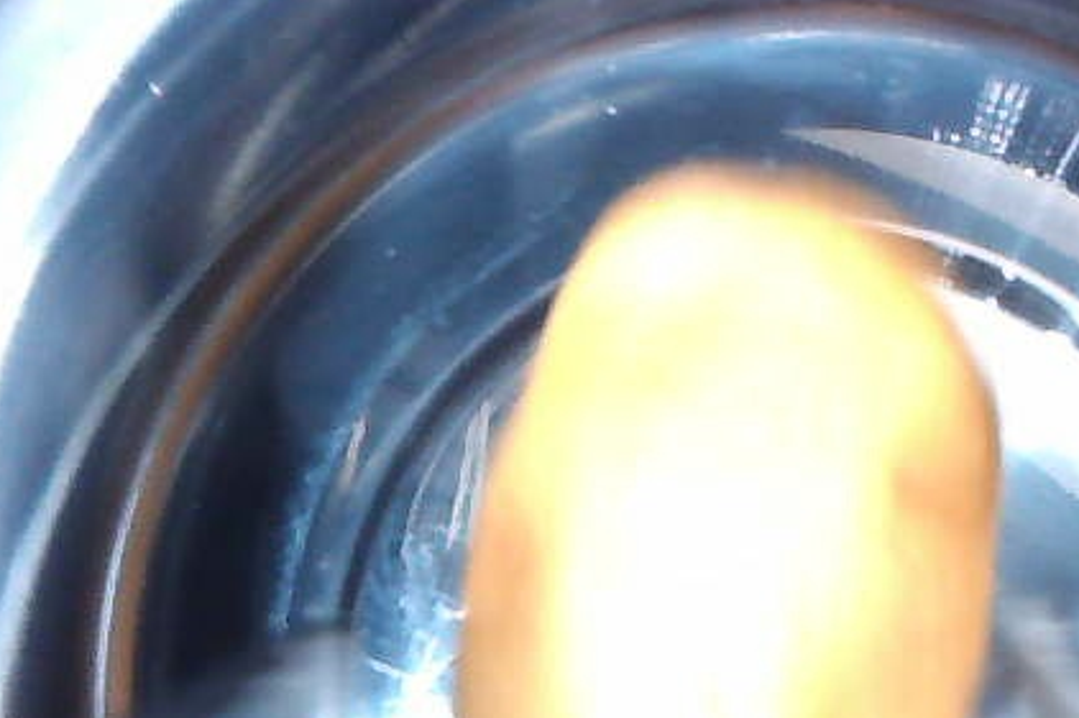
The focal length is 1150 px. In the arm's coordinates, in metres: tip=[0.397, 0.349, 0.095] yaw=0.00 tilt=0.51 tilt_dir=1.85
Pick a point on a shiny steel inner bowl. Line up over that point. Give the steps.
Shiny steel inner bowl: pixel (93, 325)
Spot straight below the gripper: (697, 645)
Error right in the image ≈ -0.069 m
Error up in the image ≈ 0.036 m
Image right, in the arm's axes = (cos(yaw), sin(yaw)) = (cos(0.00), sin(0.00)) = (1.000, 0.000)
Image up, in the arm's axes = (-sin(yaw), cos(yaw)) = (0.000, 1.000)
Move = error right × image right + error up × image up = -0.069 × (1.000, 0.000) + 0.036 × (0.000, 1.000) = (-0.069, 0.036) m
Goal = tip + move = (0.397, 0.349) + (-0.069, 0.036) = (0.328, 0.385) m
Distance to move = √((-0.069)² + 0.036²) = 0.078 m
Lined up before moving (within 0.02 m)? 0.078 ≥ 0.02, so no
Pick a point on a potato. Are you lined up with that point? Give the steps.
Potato: pixel (729, 660)
Spot straight below the gripper: (697, 645)
Error right in the image ≈ 0.010 m
Error up in the image ≈ 0.002 m
Image right, in the arm's axes = (cos(yaw), sin(yaw)) = (cos(0.00), sin(0.00)) = (1.000, 0.000)
Image up, in the arm's axes = (-sin(yaw), cos(yaw)) = (0.000, 1.000)
Move = error right × image right + error up × image up = 0.010 × (1.000, 0.000) + 0.002 × (0.000, 1.000) = (0.010, 0.002) m
Goal = tip + move = (0.397, 0.349) + (0.010, 0.002) = (0.407, 0.351) m
Distance to move = √(0.010² + 0.002²) = 0.010 m
Lined up (within 0.02 m)? 0.010 < 0.02, so yes
